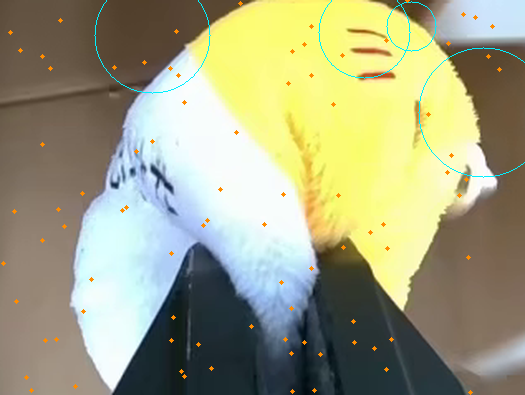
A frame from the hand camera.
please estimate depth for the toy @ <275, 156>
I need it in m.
0.080 m or so.
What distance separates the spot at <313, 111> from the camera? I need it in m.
Roughly 0.083 m.
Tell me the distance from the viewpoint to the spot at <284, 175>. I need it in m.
Depth: 0.080 m.
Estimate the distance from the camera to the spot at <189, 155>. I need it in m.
The depth is 0.079 m.
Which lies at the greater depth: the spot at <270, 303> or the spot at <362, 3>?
Farther: the spot at <362, 3>
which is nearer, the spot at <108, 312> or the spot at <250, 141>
Should be the spot at <250, 141>.
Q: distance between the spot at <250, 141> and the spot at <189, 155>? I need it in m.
Somewhere around 0.008 m.
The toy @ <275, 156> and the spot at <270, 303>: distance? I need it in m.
Around 0.018 m.
